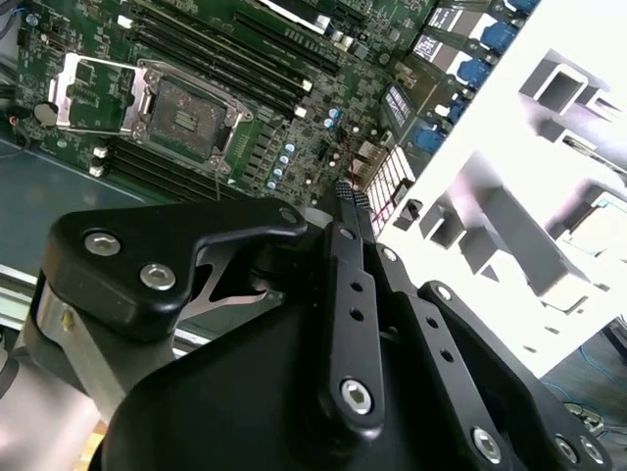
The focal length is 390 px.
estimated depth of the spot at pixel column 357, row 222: 0.14 m
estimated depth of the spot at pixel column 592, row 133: 0.35 m
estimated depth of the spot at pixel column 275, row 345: 0.07 m
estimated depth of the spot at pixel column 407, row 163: 0.26 m
